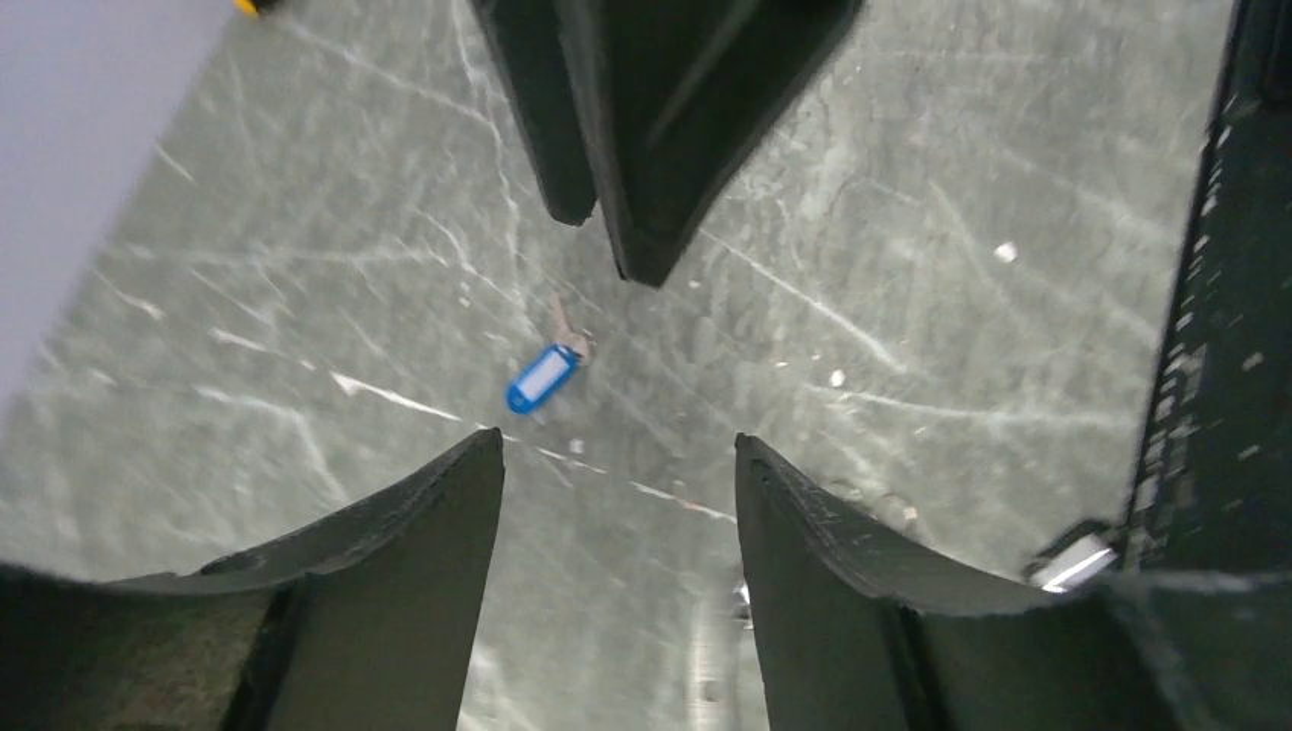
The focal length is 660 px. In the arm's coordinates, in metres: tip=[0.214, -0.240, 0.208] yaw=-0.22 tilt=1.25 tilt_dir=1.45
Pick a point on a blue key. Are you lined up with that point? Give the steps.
Blue key: at (553, 366)
Spot straight below the gripper: (747, 534)
Gap right in the picture ~ -0.104 m
Gap up in the picture ~ 0.094 m
Picture right, in the arm's axes = (cos(yaw), sin(yaw)) = (cos(-0.22), sin(-0.22)) = (0.976, -0.218)
Picture up, in the arm's axes = (-sin(yaw), cos(yaw)) = (0.218, 0.976)
Move = gap right * picture right + gap up * picture up = -0.104 * (0.976, -0.218) + 0.094 * (0.218, 0.976) = (-0.081, 0.114) m
New position = tip + move = (0.214, -0.240) + (-0.081, 0.114) = (0.133, -0.126) m
Length of the move = sqrt((-0.081)**2 + 0.114**2) = 0.140 m
Lined up (within 0.02 m)? 0.140 >= 0.02, so no
